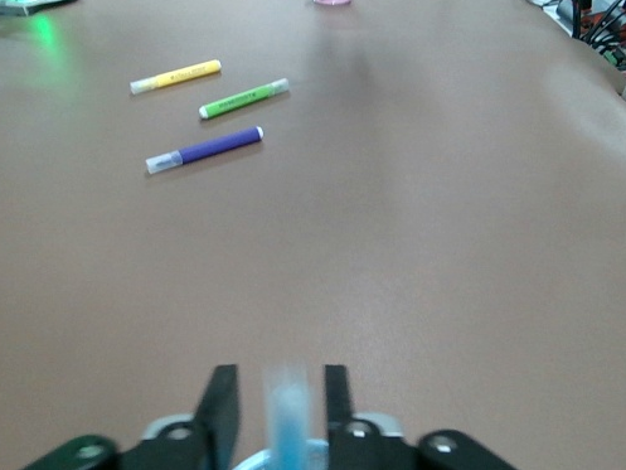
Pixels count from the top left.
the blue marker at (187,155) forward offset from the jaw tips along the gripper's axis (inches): 14.3
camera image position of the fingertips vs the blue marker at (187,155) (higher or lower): lower
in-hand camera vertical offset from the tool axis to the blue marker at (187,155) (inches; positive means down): -3.2
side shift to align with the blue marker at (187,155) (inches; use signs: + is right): -4.6
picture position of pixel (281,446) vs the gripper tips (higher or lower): lower
